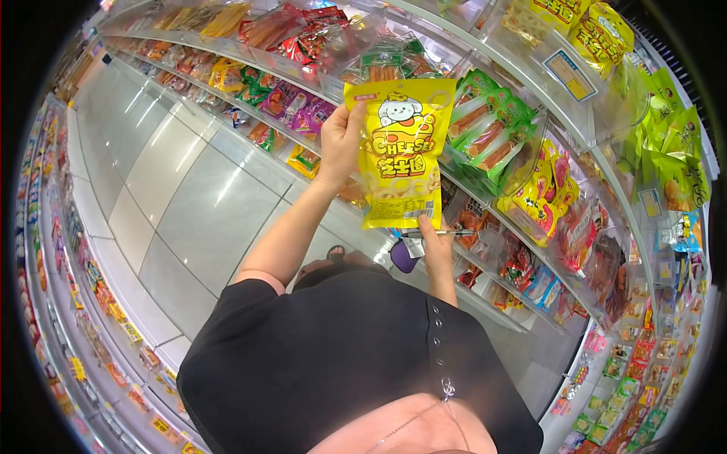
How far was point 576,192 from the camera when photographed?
1.534ft

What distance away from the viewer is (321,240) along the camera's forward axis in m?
1.31

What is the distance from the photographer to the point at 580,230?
480 mm

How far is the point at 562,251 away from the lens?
49.3cm

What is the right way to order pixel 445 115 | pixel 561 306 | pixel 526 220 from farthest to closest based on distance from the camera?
1. pixel 561 306
2. pixel 526 220
3. pixel 445 115

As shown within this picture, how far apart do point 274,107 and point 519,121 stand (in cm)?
76.4

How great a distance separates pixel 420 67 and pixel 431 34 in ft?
0.79

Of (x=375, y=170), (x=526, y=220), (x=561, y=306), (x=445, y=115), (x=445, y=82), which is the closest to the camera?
(x=445, y=82)

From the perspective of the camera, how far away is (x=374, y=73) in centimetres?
44.4

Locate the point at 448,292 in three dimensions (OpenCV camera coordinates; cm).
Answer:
(14.5, 11.2, 40.7)

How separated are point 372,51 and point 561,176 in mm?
580

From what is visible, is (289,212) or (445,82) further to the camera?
(289,212)

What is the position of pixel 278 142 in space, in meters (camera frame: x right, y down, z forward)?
(-0.418, -0.406, 0.944)

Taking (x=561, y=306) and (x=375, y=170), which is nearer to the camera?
(x=375, y=170)

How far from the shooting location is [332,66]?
1.507ft

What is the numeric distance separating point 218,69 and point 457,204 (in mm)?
1151

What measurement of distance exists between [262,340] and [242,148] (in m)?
1.50

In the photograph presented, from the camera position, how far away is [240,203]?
4.367 ft

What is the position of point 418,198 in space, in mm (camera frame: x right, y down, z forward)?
(74, -53, 359)

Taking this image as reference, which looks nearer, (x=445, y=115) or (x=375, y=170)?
(x=445, y=115)

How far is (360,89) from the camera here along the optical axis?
25.3 cm

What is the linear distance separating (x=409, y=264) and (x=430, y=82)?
17.35 inches

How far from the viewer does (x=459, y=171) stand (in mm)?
472
